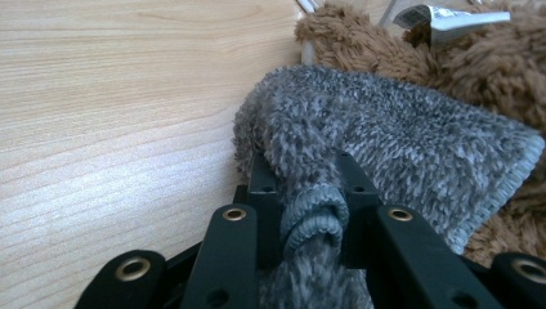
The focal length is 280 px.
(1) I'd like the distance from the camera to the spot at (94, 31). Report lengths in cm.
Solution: 18.7 cm
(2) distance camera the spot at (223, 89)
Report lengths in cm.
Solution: 19.2 cm
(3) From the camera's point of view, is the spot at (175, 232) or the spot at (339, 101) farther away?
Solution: the spot at (175, 232)
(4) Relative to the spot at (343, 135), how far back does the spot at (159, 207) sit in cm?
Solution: 4.0 cm
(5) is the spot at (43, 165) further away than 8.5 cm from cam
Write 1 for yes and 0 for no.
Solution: 1
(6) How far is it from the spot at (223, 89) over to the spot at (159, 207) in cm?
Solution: 9.0 cm
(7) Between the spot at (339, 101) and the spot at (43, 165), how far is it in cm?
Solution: 15.0 cm
